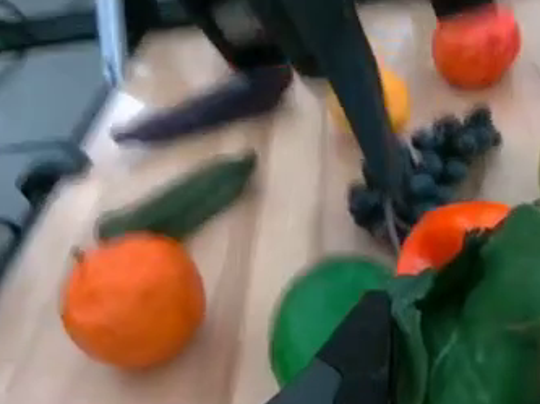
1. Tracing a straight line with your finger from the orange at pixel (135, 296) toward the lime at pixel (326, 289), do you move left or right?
right
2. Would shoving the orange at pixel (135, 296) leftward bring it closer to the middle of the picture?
no
